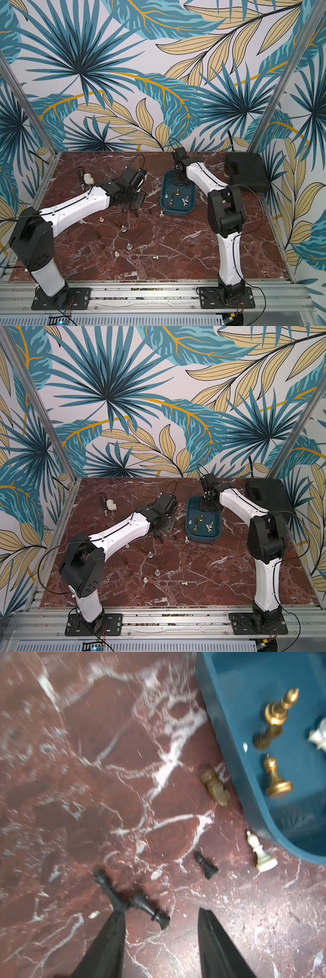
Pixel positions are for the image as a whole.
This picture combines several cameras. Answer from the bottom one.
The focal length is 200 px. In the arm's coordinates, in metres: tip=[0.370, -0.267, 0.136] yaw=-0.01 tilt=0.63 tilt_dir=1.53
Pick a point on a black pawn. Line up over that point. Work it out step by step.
Black pawn: pixel (208, 865)
Spot straight below the gripper: (158, 874)
Error right in the picture ≈ 0.050 m
Error up in the picture ≈ 0.009 m
Picture right, in the arm's axes = (cos(yaw), sin(yaw)) = (cos(-0.01), sin(-0.01)) = (1.000, -0.010)
Picture up, in the arm's axes = (-sin(yaw), cos(yaw)) = (0.010, 1.000)
Move = error right * picture right + error up * picture up = 0.050 * (1.000, -0.010) + 0.009 * (0.010, 1.000) = (0.050, 0.008) m
Goal = tip + move = (0.370, -0.267) + (0.050, 0.008) = (0.420, -0.259) m
Length of the move = sqrt(0.050^2 + 0.008^2) = 0.051 m
Lined up to begin with (within 0.02 m)? 0.051 >= 0.02, so no
